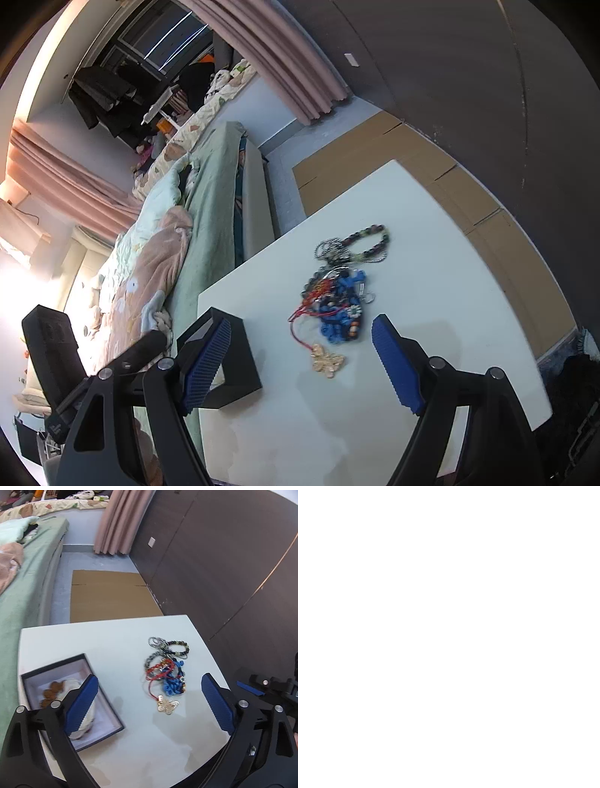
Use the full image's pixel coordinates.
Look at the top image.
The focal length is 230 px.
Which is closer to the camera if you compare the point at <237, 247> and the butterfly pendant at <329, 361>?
the butterfly pendant at <329, 361>
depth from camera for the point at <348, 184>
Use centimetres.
101.3 centimetres
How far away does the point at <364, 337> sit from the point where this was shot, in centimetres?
21.8 centimetres
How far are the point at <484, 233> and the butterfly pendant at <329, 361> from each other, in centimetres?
65.0 centimetres
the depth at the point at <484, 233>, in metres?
0.544 metres
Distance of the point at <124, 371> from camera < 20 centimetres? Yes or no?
yes
